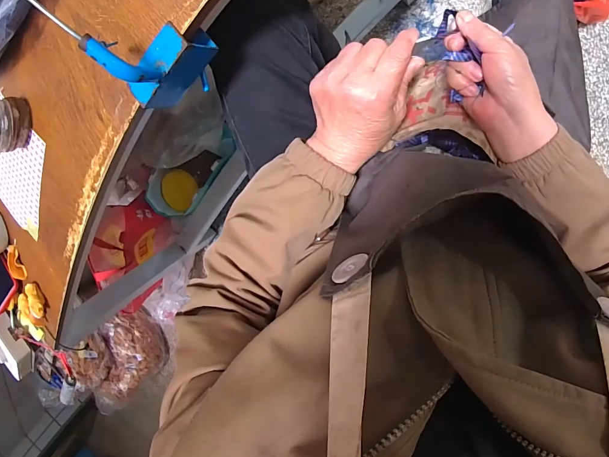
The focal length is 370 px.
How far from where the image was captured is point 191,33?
26.5cm

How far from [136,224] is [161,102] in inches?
28.35

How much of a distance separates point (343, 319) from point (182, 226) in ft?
3.059

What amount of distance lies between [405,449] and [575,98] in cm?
44.3

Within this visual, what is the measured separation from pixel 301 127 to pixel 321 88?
0.099 meters

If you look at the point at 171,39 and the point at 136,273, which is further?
the point at 136,273

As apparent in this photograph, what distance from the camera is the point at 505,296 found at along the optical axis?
0.189 m

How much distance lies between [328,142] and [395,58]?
98mm

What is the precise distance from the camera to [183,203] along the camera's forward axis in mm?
900

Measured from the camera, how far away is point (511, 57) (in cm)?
24.3

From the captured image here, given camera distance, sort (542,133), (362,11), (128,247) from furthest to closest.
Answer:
(128,247) > (362,11) > (542,133)

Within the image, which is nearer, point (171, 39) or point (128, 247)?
point (171, 39)

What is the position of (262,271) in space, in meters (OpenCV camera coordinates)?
(-0.040, 0.040, 0.341)

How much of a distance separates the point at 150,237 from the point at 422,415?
1.057m

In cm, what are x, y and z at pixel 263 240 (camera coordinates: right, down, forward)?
(-3.7, 1.1, 33.3)

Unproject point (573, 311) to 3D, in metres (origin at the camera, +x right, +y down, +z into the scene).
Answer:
(0.159, 0.055, 0.178)

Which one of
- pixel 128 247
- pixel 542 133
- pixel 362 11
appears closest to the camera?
pixel 542 133

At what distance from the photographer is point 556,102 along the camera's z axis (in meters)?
0.344

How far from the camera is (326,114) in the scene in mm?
313

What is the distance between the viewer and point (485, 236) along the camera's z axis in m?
0.222

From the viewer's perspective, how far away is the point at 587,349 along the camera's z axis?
0.152m

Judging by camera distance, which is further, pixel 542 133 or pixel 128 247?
pixel 128 247

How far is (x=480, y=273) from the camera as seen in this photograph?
198 millimetres
